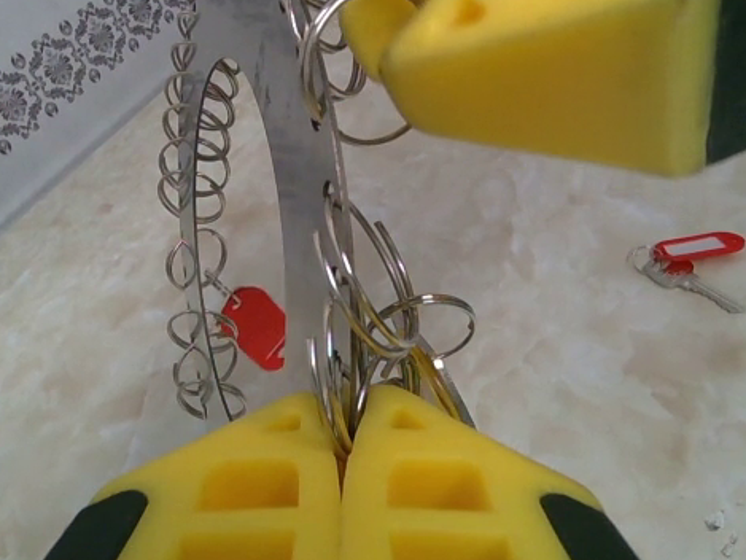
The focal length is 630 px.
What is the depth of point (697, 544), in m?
0.260
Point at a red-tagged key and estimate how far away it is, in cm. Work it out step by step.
Position in the image: (714, 244)
Edge pixels: (652, 255), (743, 239)
Apparent span = sqrt((743 - 652)**2 + (255 - 239)**2) = 92 px
Actual span ~ 4.9 cm
Depth = focal length * actual span / apparent span = 630 * 4.9 / 92 = 33.6 cm
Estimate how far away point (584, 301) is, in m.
0.359
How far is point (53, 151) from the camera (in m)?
0.627
